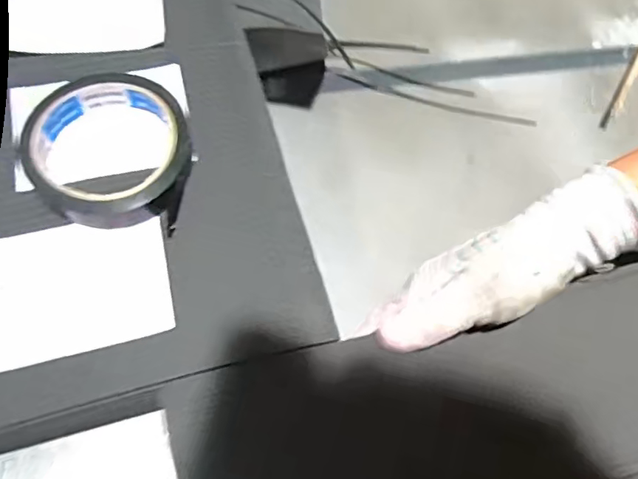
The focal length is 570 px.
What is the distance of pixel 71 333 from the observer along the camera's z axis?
30.3 centimetres

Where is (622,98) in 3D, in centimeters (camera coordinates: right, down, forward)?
(77.9, -36.1, 145.0)

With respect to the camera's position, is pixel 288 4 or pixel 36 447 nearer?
pixel 36 447

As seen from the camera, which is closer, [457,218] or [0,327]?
[0,327]

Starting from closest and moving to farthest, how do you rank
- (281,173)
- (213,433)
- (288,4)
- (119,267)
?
(213,433) < (119,267) < (281,173) < (288,4)

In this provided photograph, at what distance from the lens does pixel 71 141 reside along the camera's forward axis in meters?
0.38

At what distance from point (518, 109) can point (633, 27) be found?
457mm

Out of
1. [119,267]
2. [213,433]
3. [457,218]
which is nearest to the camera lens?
[213,433]

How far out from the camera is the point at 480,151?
1.42 meters

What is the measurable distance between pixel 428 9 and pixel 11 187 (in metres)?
1.64

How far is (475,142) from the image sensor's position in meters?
1.42

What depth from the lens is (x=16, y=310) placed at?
1.009 ft

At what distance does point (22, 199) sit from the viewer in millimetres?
334

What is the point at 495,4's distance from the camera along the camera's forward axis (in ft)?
5.79

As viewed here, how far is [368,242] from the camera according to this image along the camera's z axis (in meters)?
1.34

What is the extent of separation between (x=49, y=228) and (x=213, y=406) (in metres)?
0.14

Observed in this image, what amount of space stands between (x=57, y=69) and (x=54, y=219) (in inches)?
4.40

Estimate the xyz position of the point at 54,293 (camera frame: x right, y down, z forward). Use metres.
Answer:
(-0.147, 0.030, 0.314)

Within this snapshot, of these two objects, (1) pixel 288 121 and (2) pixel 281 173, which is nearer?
(2) pixel 281 173

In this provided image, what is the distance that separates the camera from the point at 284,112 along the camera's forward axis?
1391mm

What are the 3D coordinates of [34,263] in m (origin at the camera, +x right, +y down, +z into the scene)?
(-0.161, 0.014, 0.320)

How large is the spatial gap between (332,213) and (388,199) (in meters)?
0.14

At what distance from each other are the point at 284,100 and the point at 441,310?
118.1 centimetres
